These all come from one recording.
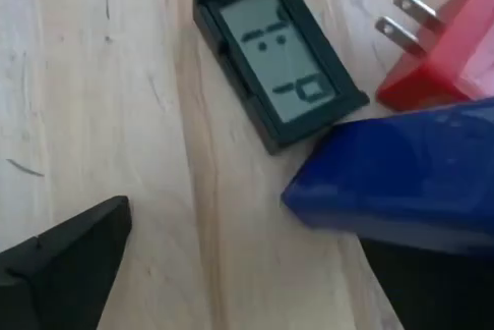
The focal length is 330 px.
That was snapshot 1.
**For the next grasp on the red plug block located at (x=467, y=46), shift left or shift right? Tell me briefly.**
I'm going with right.

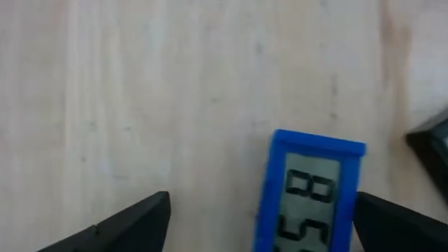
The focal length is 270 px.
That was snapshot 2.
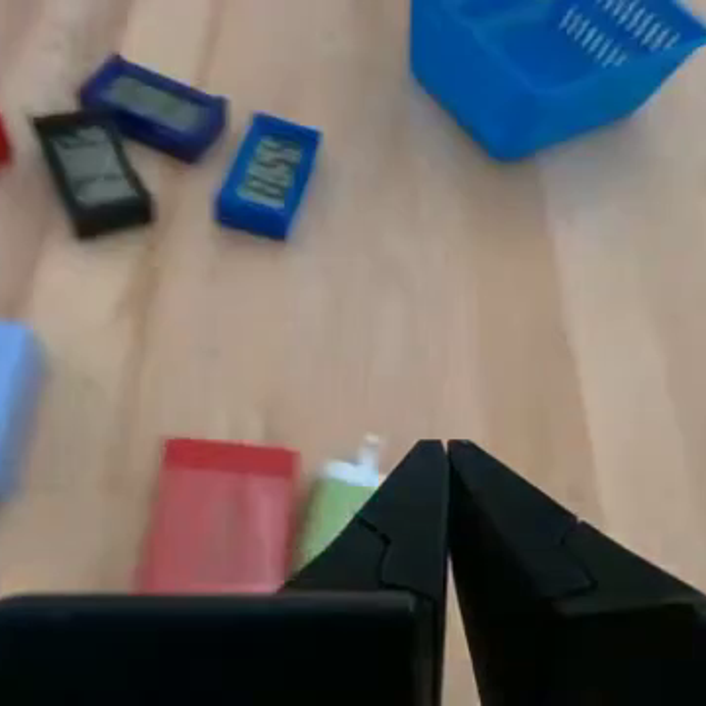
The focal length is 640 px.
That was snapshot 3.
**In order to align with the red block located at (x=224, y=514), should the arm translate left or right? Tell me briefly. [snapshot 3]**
I'm going with left.

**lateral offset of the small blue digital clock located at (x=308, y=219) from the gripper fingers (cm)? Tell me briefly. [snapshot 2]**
1.9 centimeters right, approximately.

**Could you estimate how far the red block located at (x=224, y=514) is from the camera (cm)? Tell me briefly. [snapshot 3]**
19.5 centimeters, roughly.

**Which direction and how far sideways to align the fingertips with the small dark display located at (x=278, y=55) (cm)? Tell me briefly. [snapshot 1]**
Close to 1.3 centimeters right.

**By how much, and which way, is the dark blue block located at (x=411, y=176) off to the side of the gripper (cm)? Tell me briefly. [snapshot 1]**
Roughly 3.4 centimeters right.

